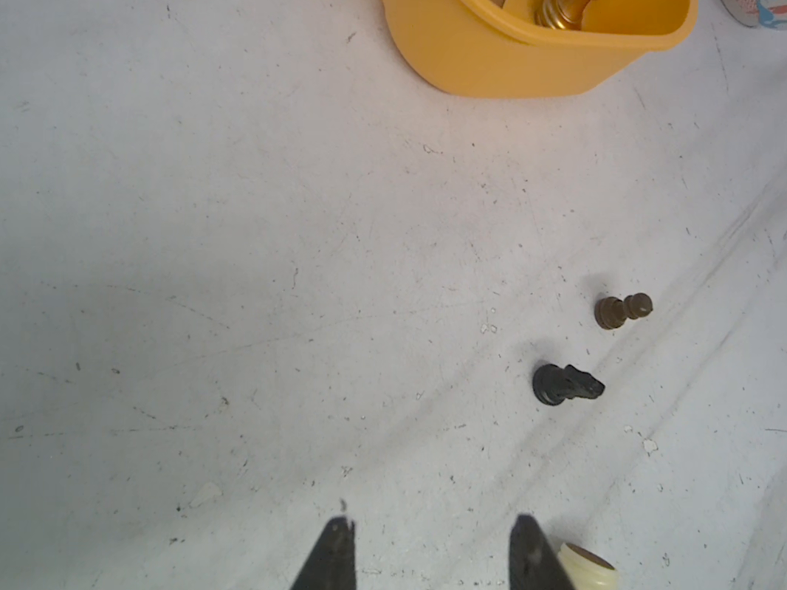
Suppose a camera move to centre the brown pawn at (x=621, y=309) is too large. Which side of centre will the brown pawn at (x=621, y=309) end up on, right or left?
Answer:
left
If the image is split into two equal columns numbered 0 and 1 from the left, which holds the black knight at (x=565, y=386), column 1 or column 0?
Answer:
column 1
